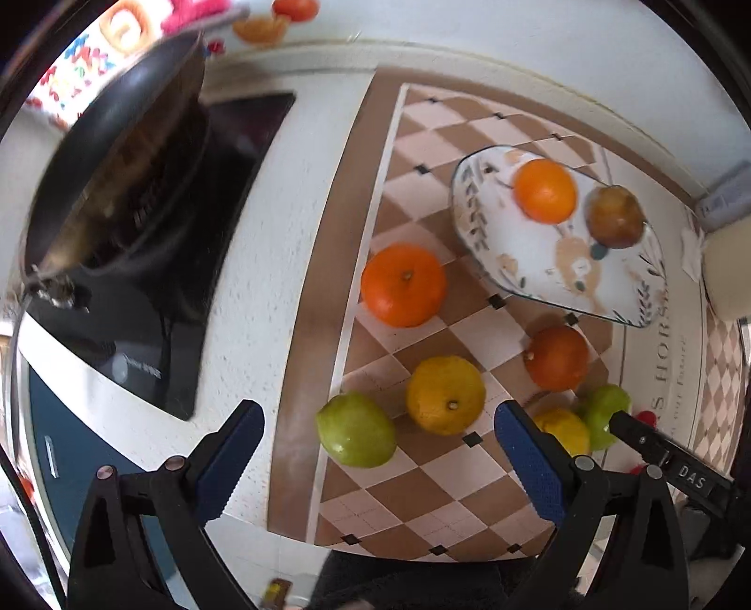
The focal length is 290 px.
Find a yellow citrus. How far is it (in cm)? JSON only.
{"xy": [445, 394], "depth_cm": 17.7}
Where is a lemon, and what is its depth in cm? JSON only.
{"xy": [563, 430], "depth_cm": 17.1}
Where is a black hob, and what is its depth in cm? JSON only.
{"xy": [154, 329], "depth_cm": 23.9}
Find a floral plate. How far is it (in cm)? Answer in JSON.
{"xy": [474, 207], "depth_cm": 23.8}
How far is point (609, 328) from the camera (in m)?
0.230
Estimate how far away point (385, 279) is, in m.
0.194
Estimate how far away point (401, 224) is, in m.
0.250
